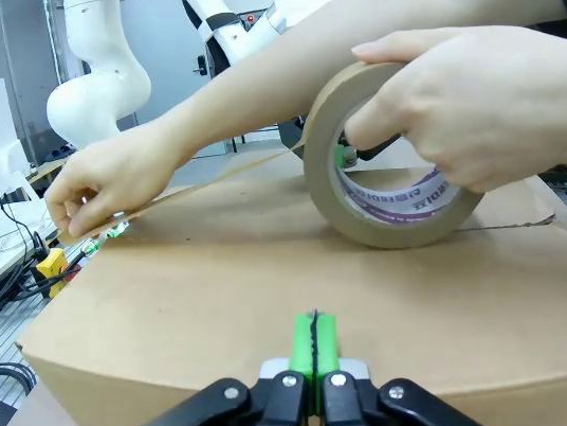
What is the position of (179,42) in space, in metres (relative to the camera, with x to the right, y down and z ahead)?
(-1.054, -1.717, 3.458)

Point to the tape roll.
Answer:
(383, 196)

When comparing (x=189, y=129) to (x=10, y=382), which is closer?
(x=189, y=129)

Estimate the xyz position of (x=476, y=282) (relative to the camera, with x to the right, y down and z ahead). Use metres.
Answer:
(0.105, 0.037, 0.185)

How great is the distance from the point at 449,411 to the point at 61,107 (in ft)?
2.172

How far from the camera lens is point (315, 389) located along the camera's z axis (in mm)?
113

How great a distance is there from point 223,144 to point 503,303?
4103 millimetres

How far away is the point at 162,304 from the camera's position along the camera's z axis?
211 millimetres

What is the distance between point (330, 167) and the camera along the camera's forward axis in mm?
210

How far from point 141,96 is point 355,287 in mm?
698

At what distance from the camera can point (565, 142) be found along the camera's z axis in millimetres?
132

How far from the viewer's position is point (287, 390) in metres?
0.098

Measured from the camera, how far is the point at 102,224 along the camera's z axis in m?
0.309

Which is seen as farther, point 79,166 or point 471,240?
point 79,166

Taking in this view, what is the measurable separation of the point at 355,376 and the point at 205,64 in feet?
12.698

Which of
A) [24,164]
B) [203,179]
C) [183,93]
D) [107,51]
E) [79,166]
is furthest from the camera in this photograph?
[183,93]

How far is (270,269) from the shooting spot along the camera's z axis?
0.750 feet

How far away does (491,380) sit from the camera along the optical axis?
0.129 meters
